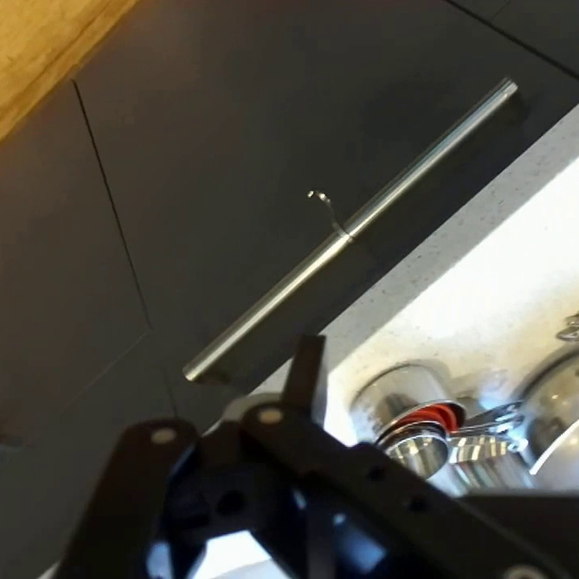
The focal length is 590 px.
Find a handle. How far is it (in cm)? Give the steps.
Pixel: (327, 250)
Edge pixels: (186, 376), (513, 82)
Size in pixels = √((513 - 186)² + (376 - 82)²) = 440 px
Real size ≈ 36.4 cm
Distance from the camera = focal length × real size / size in pixels = 590 × 36.4 / 440 = 48.8 cm
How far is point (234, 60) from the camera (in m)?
0.733
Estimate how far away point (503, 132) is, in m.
0.449
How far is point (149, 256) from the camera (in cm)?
65.1
